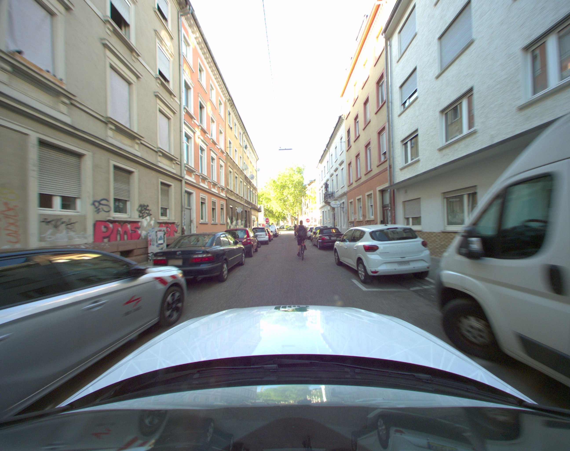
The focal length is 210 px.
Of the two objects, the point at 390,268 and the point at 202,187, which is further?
the point at 202,187

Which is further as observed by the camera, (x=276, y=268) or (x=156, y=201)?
(x=156, y=201)

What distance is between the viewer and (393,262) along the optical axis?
17.1 ft

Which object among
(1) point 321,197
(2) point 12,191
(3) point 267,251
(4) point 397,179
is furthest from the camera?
(1) point 321,197

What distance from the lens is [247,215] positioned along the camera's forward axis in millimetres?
31634

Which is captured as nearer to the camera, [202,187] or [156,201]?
[156,201]

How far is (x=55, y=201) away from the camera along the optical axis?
6589 mm

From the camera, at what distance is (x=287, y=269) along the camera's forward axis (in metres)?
7.34

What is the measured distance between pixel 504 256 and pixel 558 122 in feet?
3.69

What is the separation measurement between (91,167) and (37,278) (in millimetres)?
6349

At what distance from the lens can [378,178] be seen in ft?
44.3

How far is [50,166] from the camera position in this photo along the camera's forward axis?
18.5ft

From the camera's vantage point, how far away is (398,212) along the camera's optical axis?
11.1m

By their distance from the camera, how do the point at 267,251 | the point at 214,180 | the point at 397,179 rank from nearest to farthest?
the point at 397,179, the point at 267,251, the point at 214,180

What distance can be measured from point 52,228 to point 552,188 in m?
9.03

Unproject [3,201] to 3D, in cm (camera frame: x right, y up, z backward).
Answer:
(-616, 48, -459)

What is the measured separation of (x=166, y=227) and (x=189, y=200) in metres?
3.44

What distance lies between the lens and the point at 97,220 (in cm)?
679

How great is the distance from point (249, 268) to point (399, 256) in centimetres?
492

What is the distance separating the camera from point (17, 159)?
15.9ft

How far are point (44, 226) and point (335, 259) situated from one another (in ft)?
28.7

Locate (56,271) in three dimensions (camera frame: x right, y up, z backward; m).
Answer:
(-2.21, -0.45, -2.03)

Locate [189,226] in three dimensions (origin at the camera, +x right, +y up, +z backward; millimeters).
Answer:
(-6313, -159, -13594)
